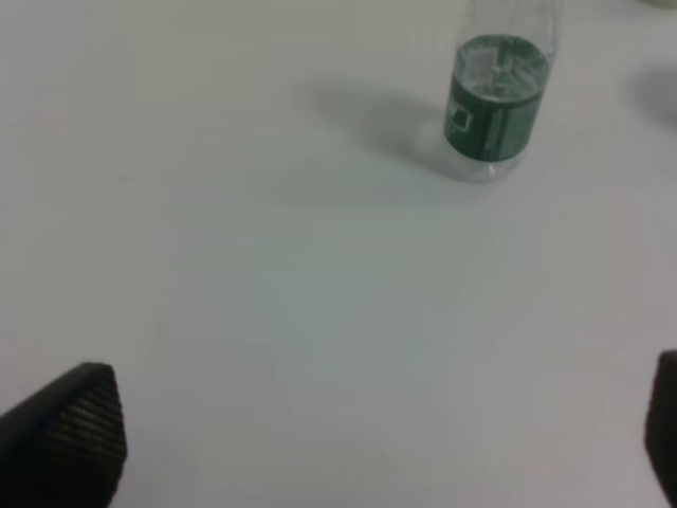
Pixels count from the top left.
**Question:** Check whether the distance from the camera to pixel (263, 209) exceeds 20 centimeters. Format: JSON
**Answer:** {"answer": true}

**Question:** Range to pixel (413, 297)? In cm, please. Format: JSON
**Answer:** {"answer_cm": 36.8}

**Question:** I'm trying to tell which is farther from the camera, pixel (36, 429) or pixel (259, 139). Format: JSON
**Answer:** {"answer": "pixel (259, 139)"}

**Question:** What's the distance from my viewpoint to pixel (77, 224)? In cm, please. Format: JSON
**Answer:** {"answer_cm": 39.8}

